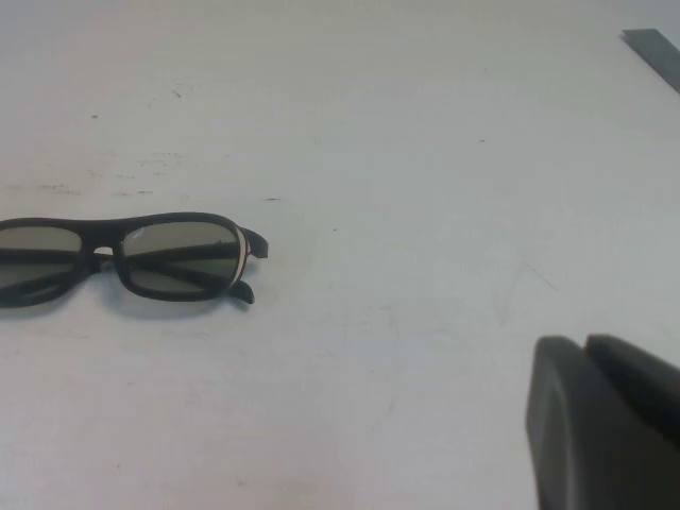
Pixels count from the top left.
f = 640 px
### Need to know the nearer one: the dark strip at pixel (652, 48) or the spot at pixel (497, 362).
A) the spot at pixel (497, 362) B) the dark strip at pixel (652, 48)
A) the spot at pixel (497, 362)

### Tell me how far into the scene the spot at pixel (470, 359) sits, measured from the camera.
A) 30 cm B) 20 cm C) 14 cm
A) 30 cm

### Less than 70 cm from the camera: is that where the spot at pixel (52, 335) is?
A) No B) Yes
B) Yes

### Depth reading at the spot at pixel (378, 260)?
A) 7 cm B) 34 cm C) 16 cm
B) 34 cm

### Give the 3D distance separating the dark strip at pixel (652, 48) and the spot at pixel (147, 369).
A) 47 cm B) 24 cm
A) 47 cm

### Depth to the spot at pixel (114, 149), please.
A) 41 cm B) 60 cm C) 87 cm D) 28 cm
A) 41 cm

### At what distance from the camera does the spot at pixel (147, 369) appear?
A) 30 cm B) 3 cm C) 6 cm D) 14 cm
A) 30 cm

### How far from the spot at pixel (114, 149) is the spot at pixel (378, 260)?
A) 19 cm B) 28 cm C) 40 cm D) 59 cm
A) 19 cm

